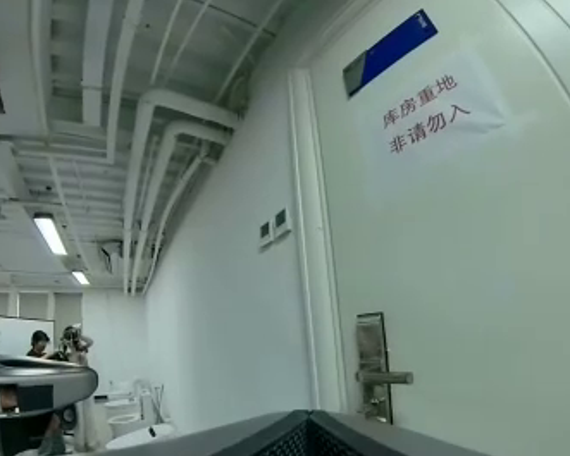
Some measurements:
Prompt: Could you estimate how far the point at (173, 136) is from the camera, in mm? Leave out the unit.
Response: 1457

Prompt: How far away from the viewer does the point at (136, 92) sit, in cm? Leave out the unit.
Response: 150.2

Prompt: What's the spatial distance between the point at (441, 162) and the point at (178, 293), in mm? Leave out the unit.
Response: 2321

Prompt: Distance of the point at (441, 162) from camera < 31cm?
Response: no

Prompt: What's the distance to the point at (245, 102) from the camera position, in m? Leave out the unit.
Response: 1.405

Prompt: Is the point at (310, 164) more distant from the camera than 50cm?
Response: yes

